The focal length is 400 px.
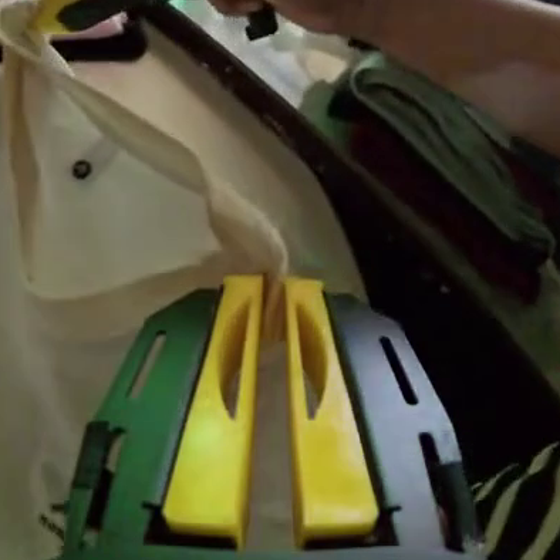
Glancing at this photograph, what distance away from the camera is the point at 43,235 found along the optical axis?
0.234 meters

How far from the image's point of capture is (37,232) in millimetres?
233

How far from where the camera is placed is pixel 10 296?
0.691 feet

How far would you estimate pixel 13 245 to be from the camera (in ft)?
0.727

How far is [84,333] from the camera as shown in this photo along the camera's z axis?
0.742ft

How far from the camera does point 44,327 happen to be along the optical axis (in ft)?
0.705

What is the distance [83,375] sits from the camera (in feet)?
0.695
